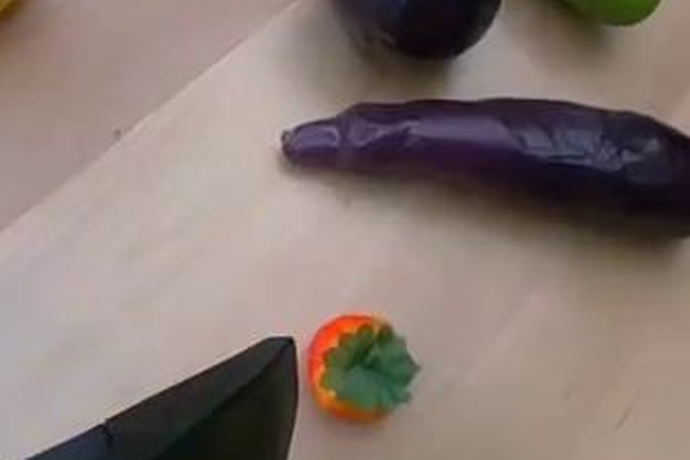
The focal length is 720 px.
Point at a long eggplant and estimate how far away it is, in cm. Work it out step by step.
Position in the image: (507, 160)
Edges: (498, 195), (516, 97)
Size in the image = sqrt((516 - 498)**2 + (195 - 97)**2) = 100 px
Real size ~ 3.5 cm
Depth = focal length * real size / size in the image = 720 * 3.5 / 100 = 25.2 cm
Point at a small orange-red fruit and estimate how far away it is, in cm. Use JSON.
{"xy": [361, 366], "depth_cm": 21.8}
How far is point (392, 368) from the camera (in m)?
0.221
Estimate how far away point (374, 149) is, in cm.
24.4
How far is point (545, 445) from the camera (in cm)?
25.7
